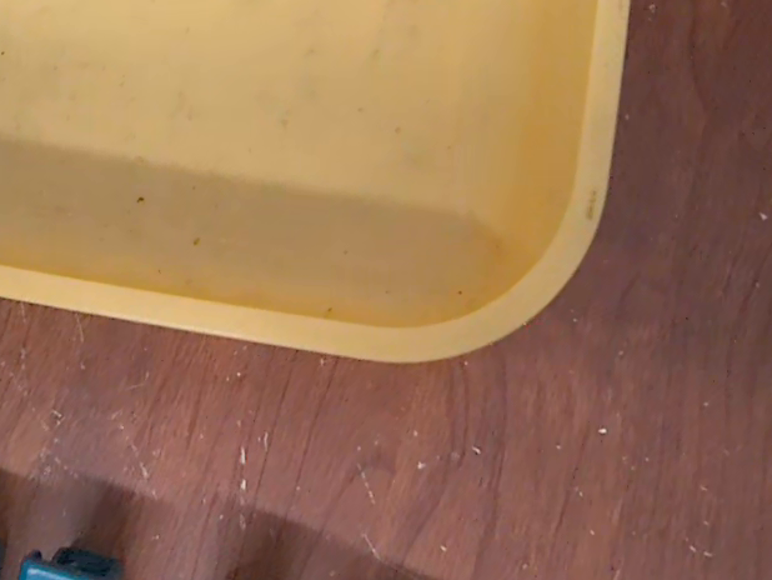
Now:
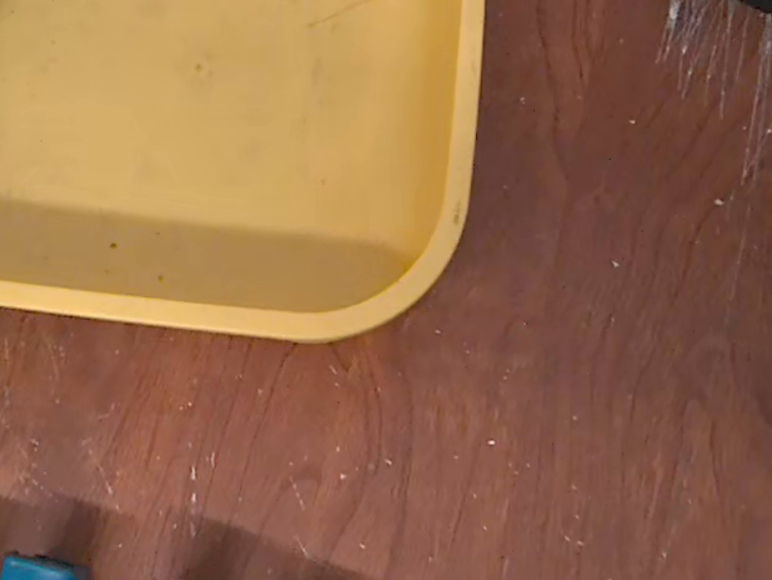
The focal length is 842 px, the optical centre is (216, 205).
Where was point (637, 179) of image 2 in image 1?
out of view
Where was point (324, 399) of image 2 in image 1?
[399, 373]
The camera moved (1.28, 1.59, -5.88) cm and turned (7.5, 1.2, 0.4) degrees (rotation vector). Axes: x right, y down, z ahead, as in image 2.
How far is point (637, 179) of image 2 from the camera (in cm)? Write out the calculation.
Match in image 1: out of view, so can't triangulate
Estimated depth ≈ 33.6 cm
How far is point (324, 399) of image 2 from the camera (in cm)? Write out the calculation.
Match in image 1: (399, 373)
Lens distortion: small, but non-square pixels can throw off triangulation
Estimated depth ≈ 32.1 cm
